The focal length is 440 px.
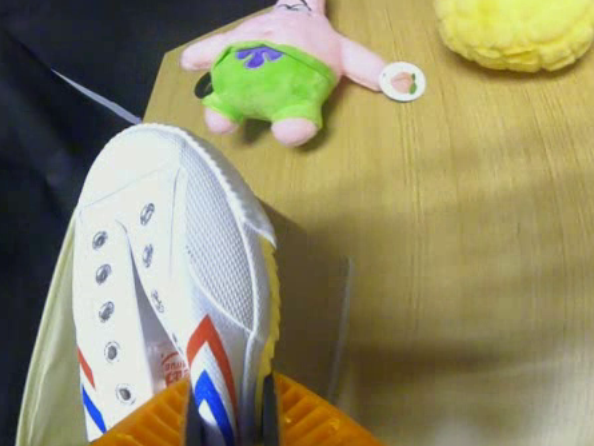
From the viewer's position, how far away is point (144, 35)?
81.4 cm

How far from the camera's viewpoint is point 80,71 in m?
0.920

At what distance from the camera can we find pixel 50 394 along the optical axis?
31.9 centimetres

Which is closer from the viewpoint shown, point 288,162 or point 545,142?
point 545,142

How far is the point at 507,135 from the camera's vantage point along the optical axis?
1.194ft

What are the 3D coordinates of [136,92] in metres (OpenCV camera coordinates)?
(-0.401, -0.380, 1.014)

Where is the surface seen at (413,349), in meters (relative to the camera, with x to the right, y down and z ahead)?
(0.097, 0.118, 0.338)

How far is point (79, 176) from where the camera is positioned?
0.955m

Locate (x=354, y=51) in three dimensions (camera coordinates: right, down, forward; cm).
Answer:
(6.9, -21.4, 44.7)

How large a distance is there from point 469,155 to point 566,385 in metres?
0.244

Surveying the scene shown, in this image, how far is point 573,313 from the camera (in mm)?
278

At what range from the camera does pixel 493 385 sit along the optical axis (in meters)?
0.291

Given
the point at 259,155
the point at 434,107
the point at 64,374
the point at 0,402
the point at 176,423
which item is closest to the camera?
the point at 176,423

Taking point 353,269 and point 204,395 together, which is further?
point 353,269

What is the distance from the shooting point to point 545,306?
0.294m

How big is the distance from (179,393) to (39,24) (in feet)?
3.248

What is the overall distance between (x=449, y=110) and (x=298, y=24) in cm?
19.1

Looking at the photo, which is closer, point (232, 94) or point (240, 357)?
point (240, 357)

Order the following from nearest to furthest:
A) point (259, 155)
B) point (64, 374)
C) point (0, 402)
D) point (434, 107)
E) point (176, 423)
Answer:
point (176, 423), point (64, 374), point (434, 107), point (259, 155), point (0, 402)

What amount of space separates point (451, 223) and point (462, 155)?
0.249ft

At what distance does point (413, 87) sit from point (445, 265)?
218mm

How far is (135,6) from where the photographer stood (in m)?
0.731

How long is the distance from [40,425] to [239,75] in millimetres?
437
